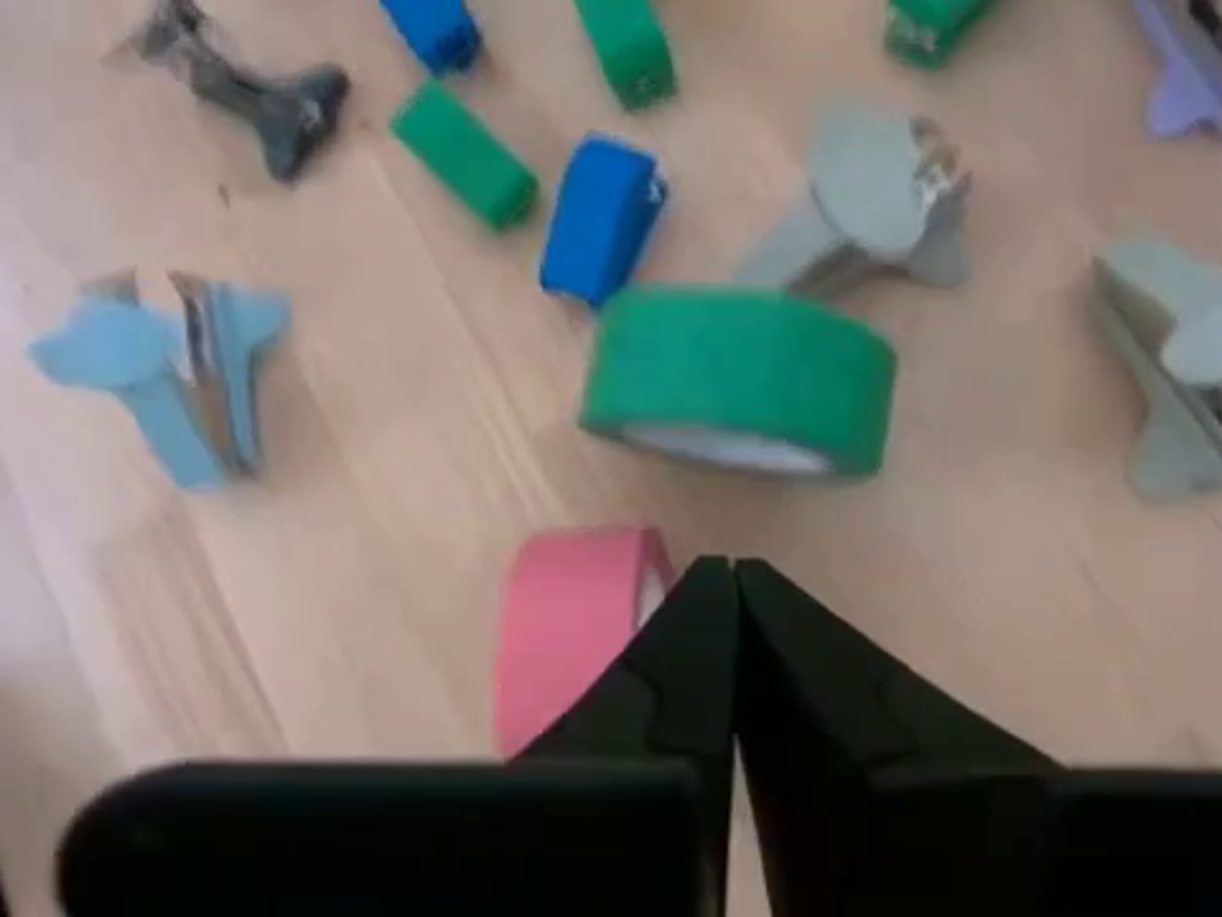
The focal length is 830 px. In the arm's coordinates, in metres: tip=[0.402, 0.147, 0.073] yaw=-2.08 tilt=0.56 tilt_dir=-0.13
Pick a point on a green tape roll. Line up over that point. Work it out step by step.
Green tape roll: at (742, 378)
Spot straight below the gripper: (790, 596)
Error right in the image ≈ -0.003 m
Error up in the image ≈ 0.037 m
Image right, in the arm's axes = (cos(yaw), sin(yaw)) = (cos(-2.08), sin(-2.08)) = (-0.487, -0.873)
Image up, in the arm's axes = (-sin(yaw), cos(yaw)) = (0.873, -0.487)
Move = error right × image right + error up × image up = -0.003 × (-0.487, -0.873) + 0.037 × (0.873, -0.487) = (0.034, -0.015) m
Target = tip + move = (0.402, 0.147) + (0.034, -0.015) = (0.436, 0.132) m
Distance to move = √(0.034² + (-0.015)²) = 0.037 m
Lined up to begin with (within 0.02 m)? 0.037 ≥ 0.02, so no
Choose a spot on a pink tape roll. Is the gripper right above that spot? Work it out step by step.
Pink tape roll: at (576, 640)
Spot straight below the gripper: (790, 596)
Error right in the image ≈ -0.031 m
Error up in the image ≈ -0.007 m
Image right, in the arm's axes = (cos(yaw), sin(yaw)) = (cos(-2.08), sin(-2.08)) = (-0.487, -0.873)
Image up, in the arm's axes = (-sin(yaw), cos(yaw)) = (0.873, -0.487)
Move = error right × image right + error up × image up = -0.031 × (-0.487, -0.873) + (-0.007) × (0.873, -0.487) = (0.009, 0.030) m
Target = tip + move = (0.402, 0.147) + (0.009, 0.030) = (0.411, 0.177) m
Distance to move = √(0.009² + 0.030²) = 0.031 m
Lined up (within 0.02 m)? 0.031 ≥ 0.02, so no
